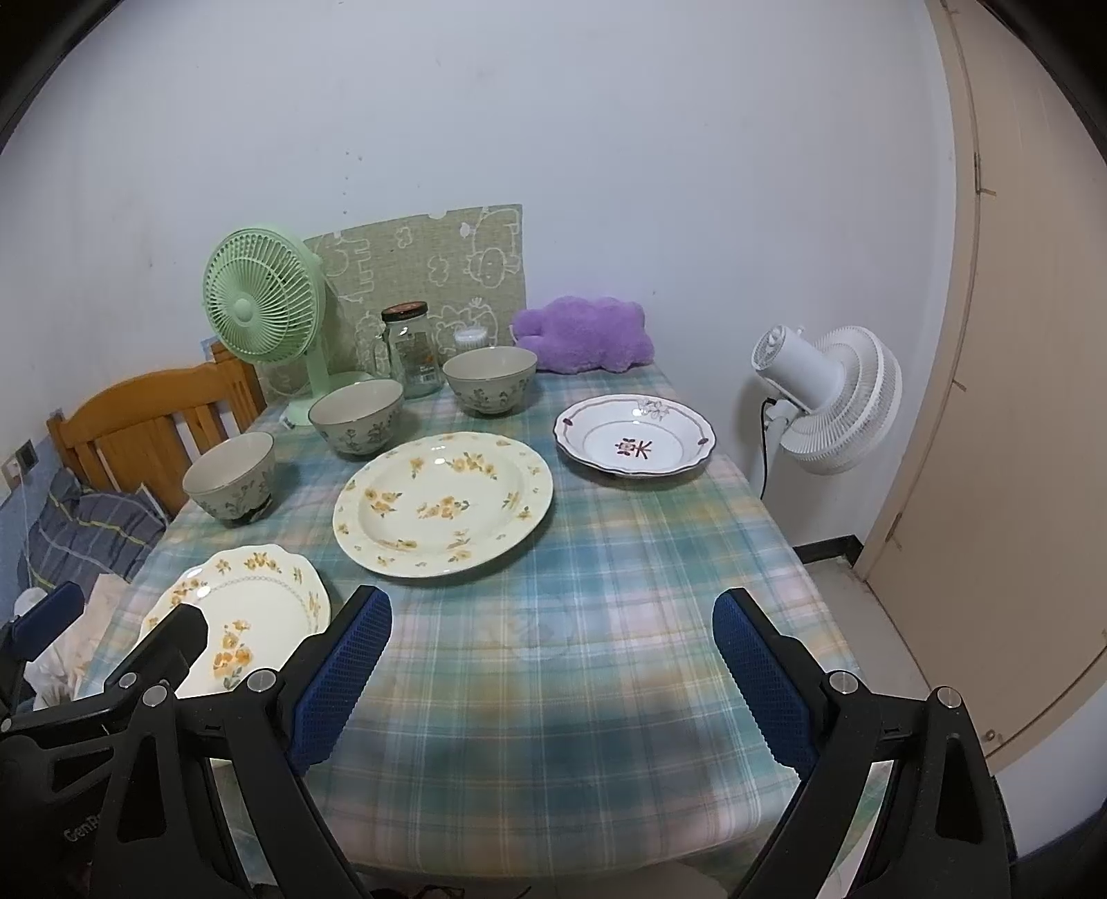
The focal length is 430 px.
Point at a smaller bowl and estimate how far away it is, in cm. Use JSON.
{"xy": [478, 385], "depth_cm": 49.6}
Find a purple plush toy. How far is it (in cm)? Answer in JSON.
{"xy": [574, 335], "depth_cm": 63.7}
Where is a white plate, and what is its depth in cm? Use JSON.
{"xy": [443, 503], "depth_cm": 40.4}
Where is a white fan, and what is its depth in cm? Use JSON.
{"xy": [839, 385], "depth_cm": 58.6}
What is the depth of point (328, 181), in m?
0.52
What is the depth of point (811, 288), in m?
0.69
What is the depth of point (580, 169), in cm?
56.0
